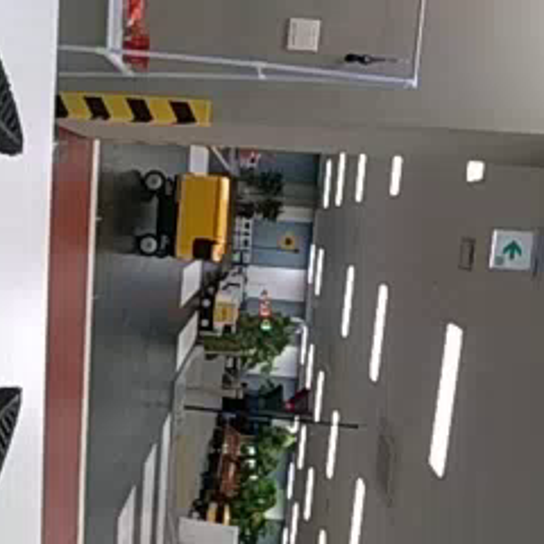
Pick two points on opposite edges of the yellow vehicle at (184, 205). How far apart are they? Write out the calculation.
Physical span ≈ 69.0 cm
Endpoints: (180, 256), (187, 175)
Span in pixels = √((187 - 180)² + (256 - 175)²) = 81 px
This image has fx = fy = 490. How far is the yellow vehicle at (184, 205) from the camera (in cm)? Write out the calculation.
Depth = focal length × physical span / span in pixels = 490 × 69.0 / 81 = 417.4 cm
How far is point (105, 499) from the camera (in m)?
3.91
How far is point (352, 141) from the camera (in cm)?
239.1
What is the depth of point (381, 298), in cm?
649.0
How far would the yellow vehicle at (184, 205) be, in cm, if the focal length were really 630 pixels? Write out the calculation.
Depth = focal length × physical span / span in pixels = 630 × 69.0 / 81 = 536.7 cm
